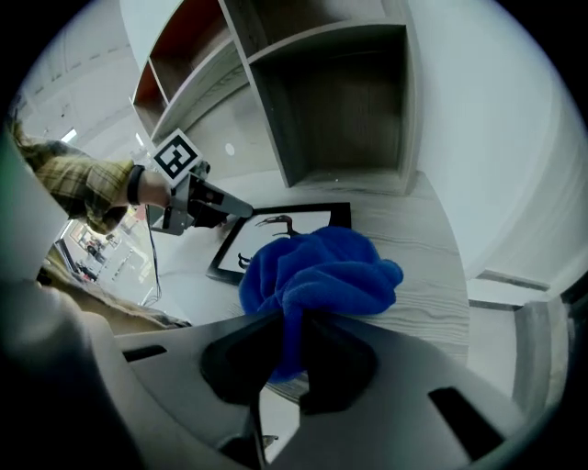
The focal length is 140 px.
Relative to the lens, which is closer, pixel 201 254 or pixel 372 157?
pixel 201 254

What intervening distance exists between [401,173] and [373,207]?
0.124m

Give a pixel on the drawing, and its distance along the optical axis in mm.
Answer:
[276,231], 217 mm

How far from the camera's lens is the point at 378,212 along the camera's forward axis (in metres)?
0.202

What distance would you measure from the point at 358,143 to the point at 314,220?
0.828ft

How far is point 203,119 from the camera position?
14.89 inches

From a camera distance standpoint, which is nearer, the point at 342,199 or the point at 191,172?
the point at 191,172

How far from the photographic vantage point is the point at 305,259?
11.8 cm

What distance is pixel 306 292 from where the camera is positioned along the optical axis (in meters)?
0.095

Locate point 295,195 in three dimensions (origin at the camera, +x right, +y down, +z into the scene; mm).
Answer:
(1, -90, 295)

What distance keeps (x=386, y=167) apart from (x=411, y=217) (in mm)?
184

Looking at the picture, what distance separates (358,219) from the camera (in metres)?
0.203

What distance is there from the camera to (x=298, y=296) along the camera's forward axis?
94 millimetres

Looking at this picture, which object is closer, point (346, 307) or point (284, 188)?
point (346, 307)

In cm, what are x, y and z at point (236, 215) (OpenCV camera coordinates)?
(-10.4, -3.8, 23.7)

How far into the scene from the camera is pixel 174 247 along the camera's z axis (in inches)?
11.76

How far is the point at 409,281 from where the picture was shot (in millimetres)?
124

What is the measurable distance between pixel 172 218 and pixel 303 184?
27.7 cm

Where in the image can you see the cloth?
(321, 269)
